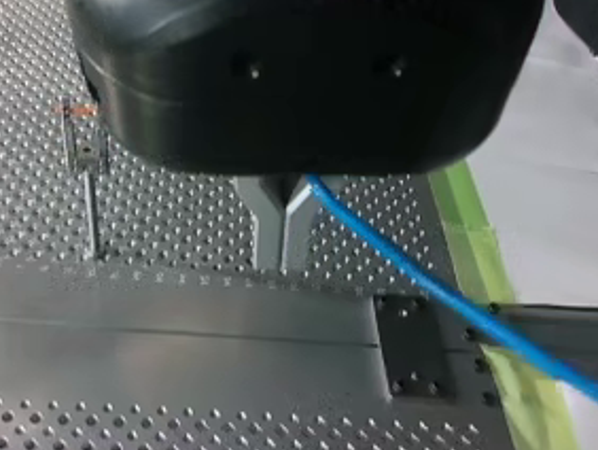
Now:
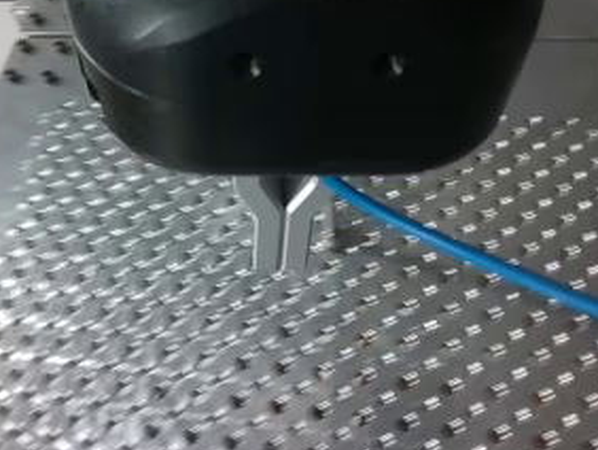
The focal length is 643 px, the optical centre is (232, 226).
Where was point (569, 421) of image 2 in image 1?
out of view
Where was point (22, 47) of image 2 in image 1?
out of view
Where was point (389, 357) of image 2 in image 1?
out of view
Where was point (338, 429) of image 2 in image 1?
out of view
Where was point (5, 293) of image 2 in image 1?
out of view
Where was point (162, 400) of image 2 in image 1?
out of view
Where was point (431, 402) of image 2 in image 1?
out of view
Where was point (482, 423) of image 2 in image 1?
out of view
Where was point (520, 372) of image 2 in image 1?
out of view
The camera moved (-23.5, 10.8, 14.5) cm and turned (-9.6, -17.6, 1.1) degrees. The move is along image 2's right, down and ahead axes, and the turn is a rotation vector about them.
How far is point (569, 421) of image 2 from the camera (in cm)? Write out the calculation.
Same point in image 1: out of view, so can't triangulate
Depth ≈ 29.3 cm
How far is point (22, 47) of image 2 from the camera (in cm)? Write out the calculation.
Same point in image 1: out of view, so can't triangulate
Depth ≈ 48.4 cm
